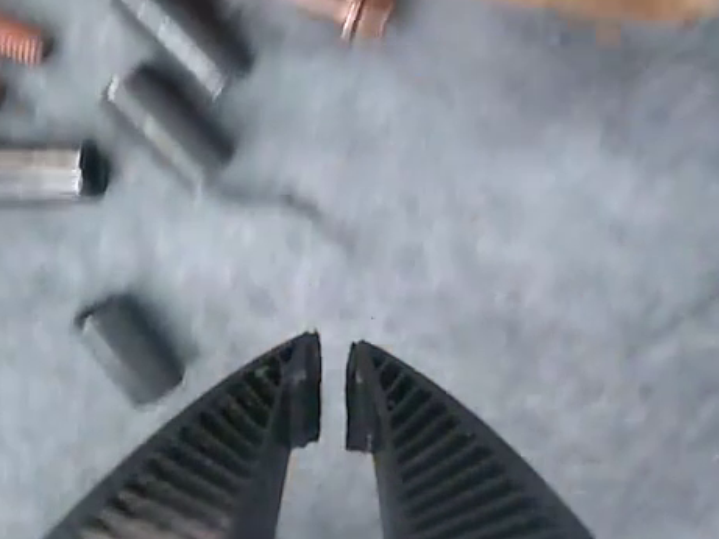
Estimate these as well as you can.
| point (x=303, y=427) vs point (x=194, y=337) nearer | point (x=303, y=427) |
| camera depth of point (x=696, y=236) | 0.204 m |
| point (x=145, y=496) distance from lens | 0.091 m |
